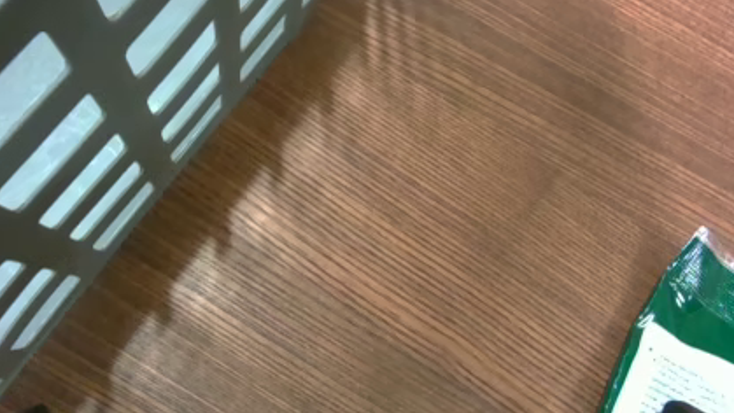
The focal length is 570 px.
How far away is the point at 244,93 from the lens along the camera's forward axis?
234 millimetres

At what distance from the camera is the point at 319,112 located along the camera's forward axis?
0.246 m

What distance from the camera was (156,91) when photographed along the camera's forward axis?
14.6cm

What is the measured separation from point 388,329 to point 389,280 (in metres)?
0.020

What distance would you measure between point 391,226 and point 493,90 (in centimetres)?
7.9

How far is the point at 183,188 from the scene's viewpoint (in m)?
0.231

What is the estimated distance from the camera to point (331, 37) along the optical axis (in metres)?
0.257

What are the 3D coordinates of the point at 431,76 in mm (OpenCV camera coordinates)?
(29, -58, 256)

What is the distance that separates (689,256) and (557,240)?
0.055m

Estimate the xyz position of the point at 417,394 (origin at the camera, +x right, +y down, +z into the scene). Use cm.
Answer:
(2.0, 7.4, 21.9)

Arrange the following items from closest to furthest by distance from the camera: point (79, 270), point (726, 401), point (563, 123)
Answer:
point (79, 270) → point (726, 401) → point (563, 123)

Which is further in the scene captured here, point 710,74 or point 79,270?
point 710,74

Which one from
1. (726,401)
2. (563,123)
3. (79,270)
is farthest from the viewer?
(563,123)

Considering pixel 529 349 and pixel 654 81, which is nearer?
pixel 529 349

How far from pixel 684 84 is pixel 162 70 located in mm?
238

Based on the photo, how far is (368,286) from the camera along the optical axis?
22.9cm

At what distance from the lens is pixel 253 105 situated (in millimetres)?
244

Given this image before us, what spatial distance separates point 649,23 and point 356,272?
186mm

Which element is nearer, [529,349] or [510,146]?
[529,349]

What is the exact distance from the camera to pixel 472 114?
0.254 meters

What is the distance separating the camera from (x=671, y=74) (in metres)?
0.270

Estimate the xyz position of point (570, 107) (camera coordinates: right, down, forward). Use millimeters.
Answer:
(92, -44, 260)

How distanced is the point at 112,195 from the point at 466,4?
182 millimetres
